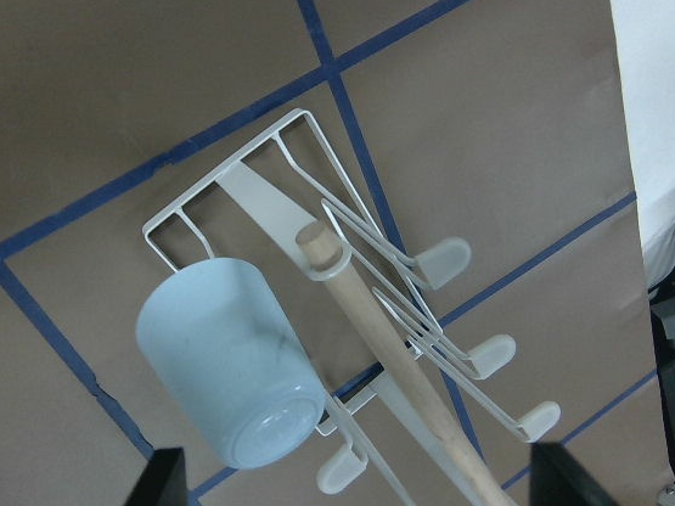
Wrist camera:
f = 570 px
The estimated width of the IKEA cup at (217, 338) is 5.7 cm.
The scene depth at the IKEA cup at (217, 338) is 23.1 cm.
The maximum extent of the IKEA cup at (217, 338) is roughly 9.0 cm.
